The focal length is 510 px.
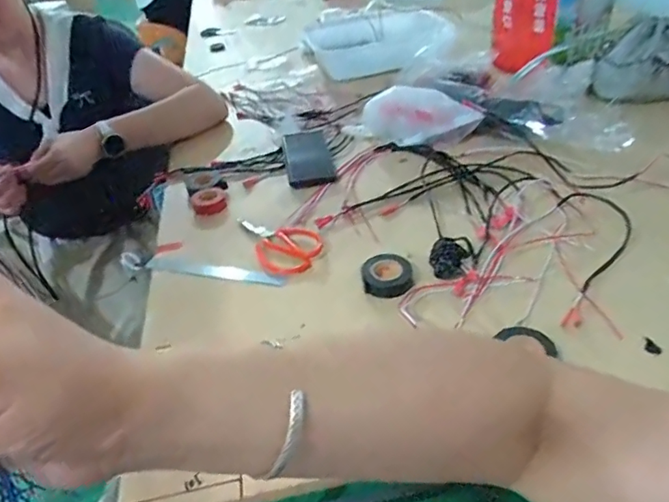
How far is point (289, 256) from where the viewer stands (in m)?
0.662

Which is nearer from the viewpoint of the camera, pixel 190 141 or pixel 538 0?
pixel 538 0

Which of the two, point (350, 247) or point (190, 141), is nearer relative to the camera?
point (350, 247)

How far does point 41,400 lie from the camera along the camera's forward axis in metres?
0.166

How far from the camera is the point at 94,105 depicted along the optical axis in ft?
3.465

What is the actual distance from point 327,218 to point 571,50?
0.662 m

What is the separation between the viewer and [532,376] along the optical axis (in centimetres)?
25.6

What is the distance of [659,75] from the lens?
32.17 inches

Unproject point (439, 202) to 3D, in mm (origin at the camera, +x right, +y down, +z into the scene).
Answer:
(146, -68, 707)

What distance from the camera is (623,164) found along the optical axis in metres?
0.751

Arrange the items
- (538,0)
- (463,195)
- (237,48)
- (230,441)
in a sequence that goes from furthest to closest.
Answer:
1. (237,48)
2. (538,0)
3. (463,195)
4. (230,441)

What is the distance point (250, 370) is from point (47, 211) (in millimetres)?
942

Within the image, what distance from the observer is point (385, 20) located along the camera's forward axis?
1.247m

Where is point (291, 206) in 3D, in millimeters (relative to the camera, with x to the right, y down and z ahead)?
(-65, -68, 772)

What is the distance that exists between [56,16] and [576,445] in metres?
1.167

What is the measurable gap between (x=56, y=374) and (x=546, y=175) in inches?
28.36

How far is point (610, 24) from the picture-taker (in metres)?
0.960

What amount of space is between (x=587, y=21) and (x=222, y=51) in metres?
1.020

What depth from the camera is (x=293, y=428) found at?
0.219 meters

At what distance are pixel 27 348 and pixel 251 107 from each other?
99.8 cm

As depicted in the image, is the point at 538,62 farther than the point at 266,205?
Yes

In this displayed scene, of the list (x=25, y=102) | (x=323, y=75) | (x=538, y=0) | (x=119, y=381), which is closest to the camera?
(x=119, y=381)

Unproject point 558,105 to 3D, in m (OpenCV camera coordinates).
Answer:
(0.417, -0.271, 0.947)
